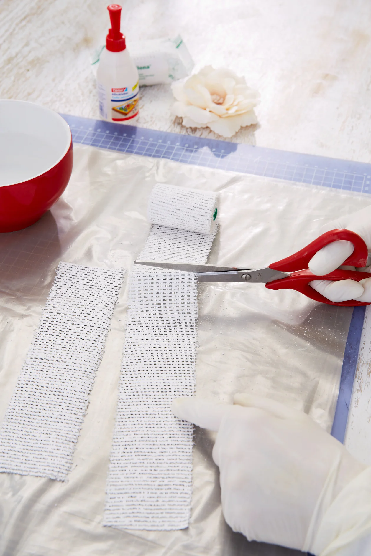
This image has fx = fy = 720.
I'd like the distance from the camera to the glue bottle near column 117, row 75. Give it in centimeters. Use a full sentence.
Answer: From the look of it, the glue bottle near column 117, row 75 is 91.8 cm from the camera.
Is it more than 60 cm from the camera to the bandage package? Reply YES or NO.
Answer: YES
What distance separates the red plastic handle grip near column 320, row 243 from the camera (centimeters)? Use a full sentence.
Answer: The range from the camera to the red plastic handle grip near column 320, row 243 is 73.2 cm.
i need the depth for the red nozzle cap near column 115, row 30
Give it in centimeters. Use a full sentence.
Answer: The red nozzle cap near column 115, row 30 has a depth from the camera of 89.8 cm.
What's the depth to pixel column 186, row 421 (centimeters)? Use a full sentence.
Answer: From the lens, pixel column 186, row 421 is about 70.0 cm away.
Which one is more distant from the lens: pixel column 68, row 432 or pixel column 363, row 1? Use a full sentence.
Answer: Comparing pixel column 363, row 1 and pixel column 68, row 432, the more distant object is pixel column 363, row 1.
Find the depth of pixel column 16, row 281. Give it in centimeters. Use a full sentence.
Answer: From the viewpoint of this photo, pixel column 16, row 281 is 79.7 cm away.
